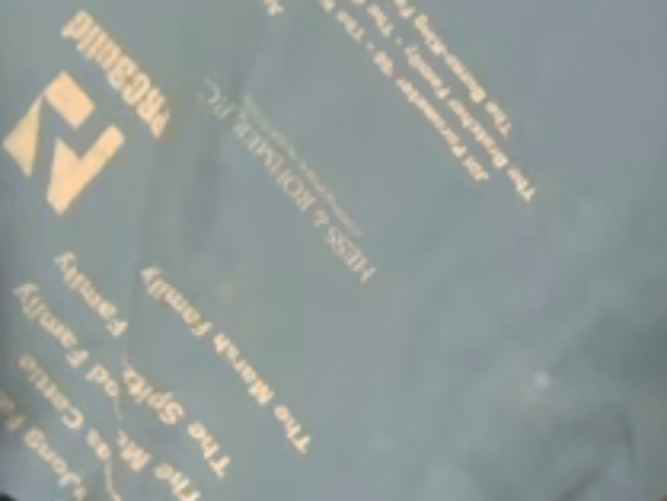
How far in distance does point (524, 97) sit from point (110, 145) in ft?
0.513

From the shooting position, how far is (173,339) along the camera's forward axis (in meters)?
0.393

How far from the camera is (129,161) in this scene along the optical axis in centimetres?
38.9

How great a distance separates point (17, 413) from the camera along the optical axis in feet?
1.407

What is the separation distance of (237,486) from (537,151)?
0.546 feet

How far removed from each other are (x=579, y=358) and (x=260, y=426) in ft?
0.395

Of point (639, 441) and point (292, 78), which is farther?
point (292, 78)

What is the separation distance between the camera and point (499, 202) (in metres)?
0.333

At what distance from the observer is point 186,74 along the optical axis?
0.373 metres

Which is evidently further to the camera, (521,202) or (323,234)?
(323,234)

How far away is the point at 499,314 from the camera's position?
0.339 m

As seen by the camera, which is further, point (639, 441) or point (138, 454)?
point (138, 454)

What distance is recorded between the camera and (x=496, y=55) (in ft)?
1.066

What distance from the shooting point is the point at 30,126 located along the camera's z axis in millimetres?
405

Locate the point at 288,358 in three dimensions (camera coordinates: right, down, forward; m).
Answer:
(-0.014, 0.038, 0.375)

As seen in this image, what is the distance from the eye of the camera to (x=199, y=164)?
377mm

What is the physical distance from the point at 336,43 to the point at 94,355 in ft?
0.502

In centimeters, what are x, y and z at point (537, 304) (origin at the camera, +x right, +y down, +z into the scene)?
(6.7, 1.8, 33.3)

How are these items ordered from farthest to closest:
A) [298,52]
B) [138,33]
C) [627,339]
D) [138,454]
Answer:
[138,454] → [138,33] → [298,52] → [627,339]

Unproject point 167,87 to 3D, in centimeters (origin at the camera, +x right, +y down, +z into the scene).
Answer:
(-5.7, -5.8, 37.8)

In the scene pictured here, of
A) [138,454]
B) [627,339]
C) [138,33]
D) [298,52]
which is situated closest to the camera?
[627,339]

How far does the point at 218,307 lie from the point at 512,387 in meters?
0.110

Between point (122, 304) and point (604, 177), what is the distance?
186 mm
